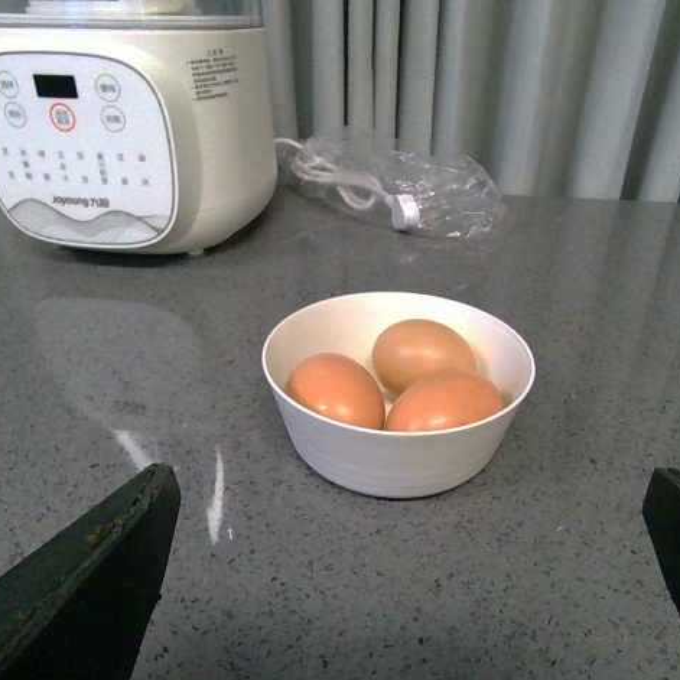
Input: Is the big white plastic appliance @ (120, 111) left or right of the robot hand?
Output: left
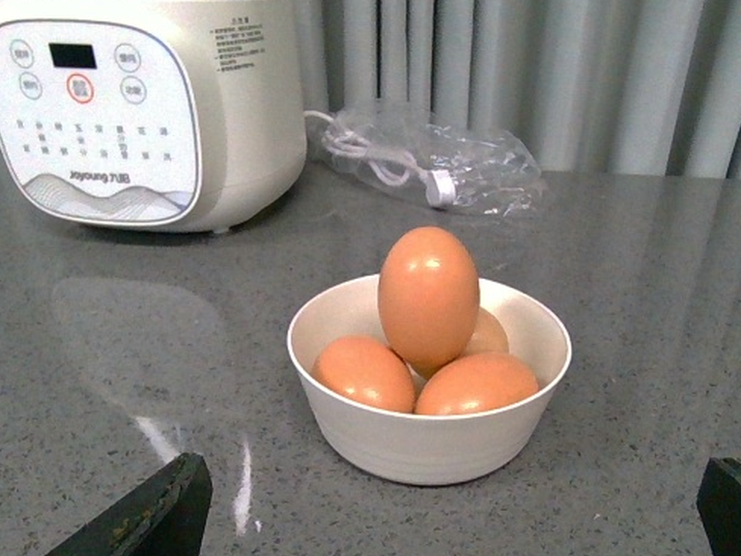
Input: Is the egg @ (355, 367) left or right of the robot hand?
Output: left
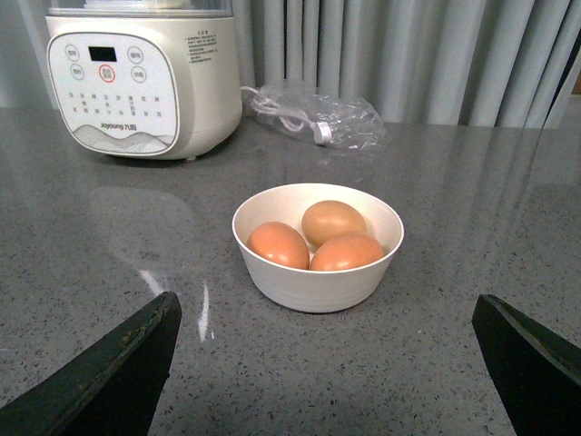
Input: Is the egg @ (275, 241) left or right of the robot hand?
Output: left
